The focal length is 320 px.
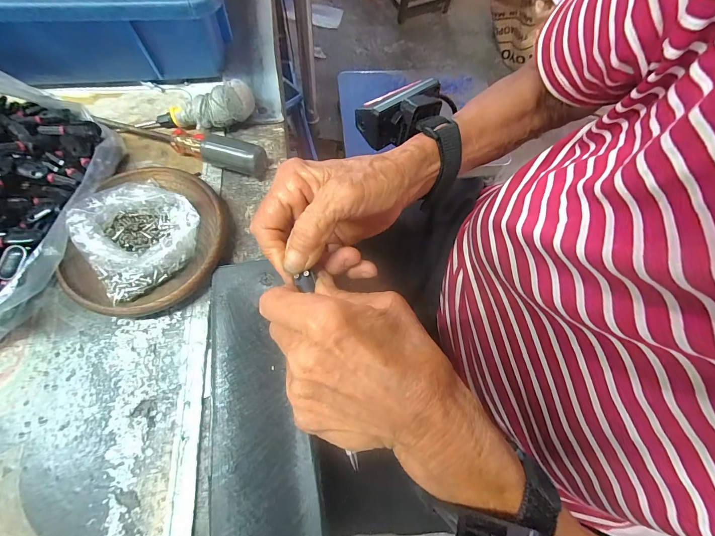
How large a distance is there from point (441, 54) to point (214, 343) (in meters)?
1.497

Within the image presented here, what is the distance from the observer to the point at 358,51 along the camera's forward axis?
1299mm

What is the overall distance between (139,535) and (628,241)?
1.025 feet

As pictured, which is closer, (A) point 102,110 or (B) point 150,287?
(B) point 150,287

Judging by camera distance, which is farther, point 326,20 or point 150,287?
point 326,20

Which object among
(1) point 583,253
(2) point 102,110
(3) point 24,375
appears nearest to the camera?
(1) point 583,253

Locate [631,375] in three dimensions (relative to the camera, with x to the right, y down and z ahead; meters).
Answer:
(0.148, 0.058, 0.175)

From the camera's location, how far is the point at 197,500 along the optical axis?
0.191m

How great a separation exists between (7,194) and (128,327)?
13.3 centimetres

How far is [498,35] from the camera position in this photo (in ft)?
3.910

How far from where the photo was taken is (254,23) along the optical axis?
33.4 cm

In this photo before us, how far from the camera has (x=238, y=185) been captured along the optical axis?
274 mm

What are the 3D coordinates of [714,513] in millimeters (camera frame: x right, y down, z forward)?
(160, 110, 145)

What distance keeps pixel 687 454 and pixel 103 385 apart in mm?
328

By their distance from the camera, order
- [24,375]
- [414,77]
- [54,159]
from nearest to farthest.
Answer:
1. [24,375]
2. [54,159]
3. [414,77]

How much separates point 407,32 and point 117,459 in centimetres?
162.1

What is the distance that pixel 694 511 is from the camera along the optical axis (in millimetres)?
152

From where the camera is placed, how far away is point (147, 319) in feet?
0.742

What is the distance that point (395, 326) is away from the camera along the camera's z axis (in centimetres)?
15.5

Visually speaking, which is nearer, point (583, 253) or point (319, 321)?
point (319, 321)

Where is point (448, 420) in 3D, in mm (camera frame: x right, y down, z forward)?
(40, 68, 144)

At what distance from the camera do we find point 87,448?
19.8 centimetres

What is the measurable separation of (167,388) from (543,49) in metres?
0.353
